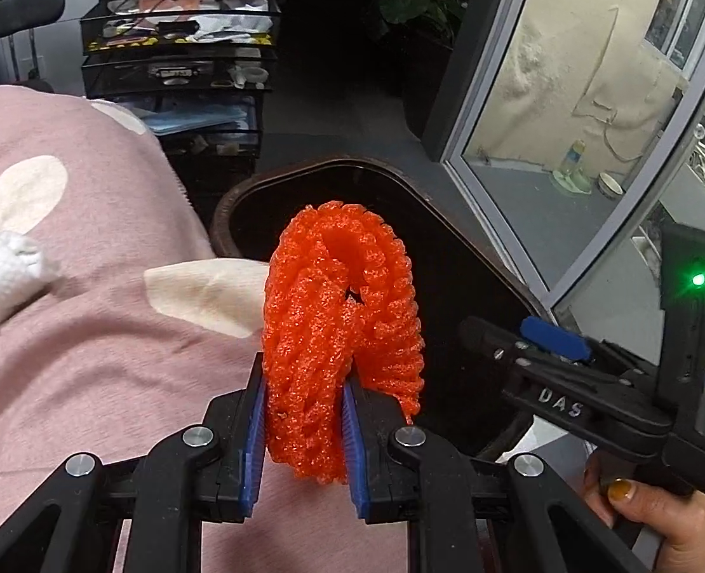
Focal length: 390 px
Q: How far off is point column 338, row 330 from whoever took this picture? Tell me briefly.
A: Somewhere near 0.107 metres.
Q: How far off is point column 273, row 555 from whoever took this picture? Tell me briefly.
A: Somewhere near 0.116 metres.
Q: How far off is point column 554, row 265 from whoever took this picture? Tell me briefly.
A: Somewhere near 1.340 metres.
Q: How far off is point column 288, row 133 from whoever took this picture? Tell me briefly.
A: Somewhere near 1.598 metres.
Q: How far off is point column 96, row 267 from whoever took this picture? Tell me briefly.
A: Somewhere near 0.166 metres.
Q: How far off is point column 166, row 230 from whoever took this picture? Tell me briefly.
A: Somewhere near 0.218 metres.
Q: How far apart are point column 357, row 118 and point column 554, row 265 in real space, point to point? Answer in a sentence.
A: I get 1.161 metres.
